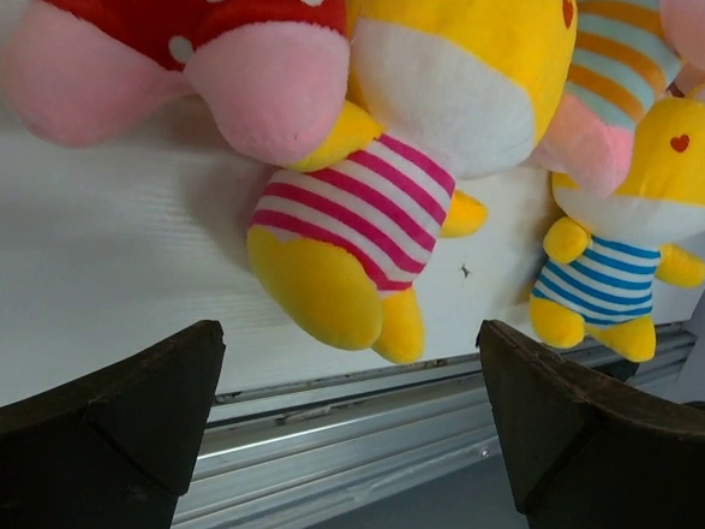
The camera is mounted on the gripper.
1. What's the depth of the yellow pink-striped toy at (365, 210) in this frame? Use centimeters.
17.8
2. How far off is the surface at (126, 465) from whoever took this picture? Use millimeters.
92
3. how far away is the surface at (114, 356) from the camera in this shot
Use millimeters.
209
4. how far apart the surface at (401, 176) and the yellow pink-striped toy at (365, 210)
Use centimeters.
1.9
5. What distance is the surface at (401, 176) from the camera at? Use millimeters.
178
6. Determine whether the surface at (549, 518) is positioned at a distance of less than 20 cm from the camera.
Yes
